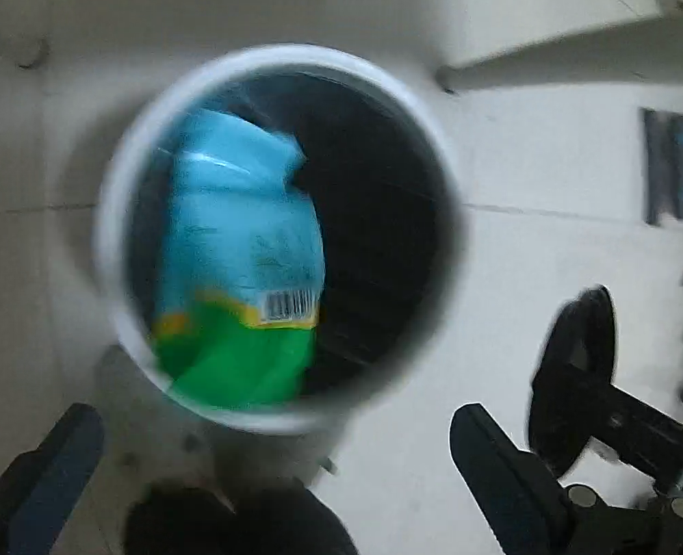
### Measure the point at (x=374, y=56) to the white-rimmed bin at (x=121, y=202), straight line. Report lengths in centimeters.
Just about 44.5cm.

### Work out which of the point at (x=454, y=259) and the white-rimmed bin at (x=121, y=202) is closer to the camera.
The white-rimmed bin at (x=121, y=202).

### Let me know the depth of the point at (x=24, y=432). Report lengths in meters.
The depth is 0.456m.

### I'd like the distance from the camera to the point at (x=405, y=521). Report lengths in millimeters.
That's 800mm.

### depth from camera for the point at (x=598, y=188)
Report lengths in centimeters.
The camera is 81.4cm from the point at (x=598, y=188).

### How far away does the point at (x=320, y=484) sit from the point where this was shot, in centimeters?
67.4cm or so.

